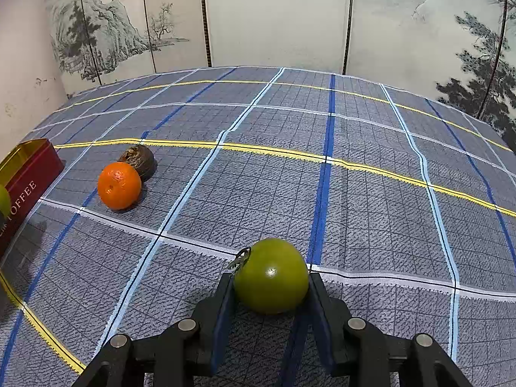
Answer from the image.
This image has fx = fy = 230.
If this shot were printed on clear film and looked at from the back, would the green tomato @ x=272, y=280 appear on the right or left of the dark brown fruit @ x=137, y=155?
Left.
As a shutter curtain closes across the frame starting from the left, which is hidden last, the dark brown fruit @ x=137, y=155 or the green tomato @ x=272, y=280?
The green tomato.
